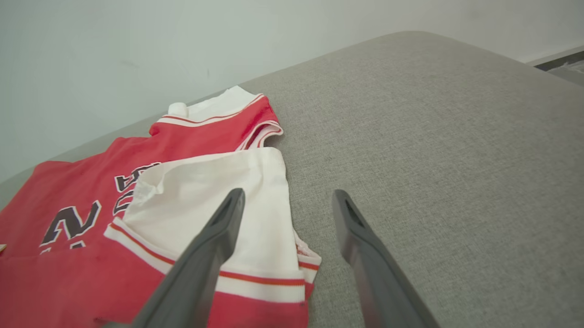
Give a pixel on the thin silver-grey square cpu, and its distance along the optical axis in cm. Not in the image
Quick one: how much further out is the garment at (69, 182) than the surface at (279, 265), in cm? Roughly 14 cm
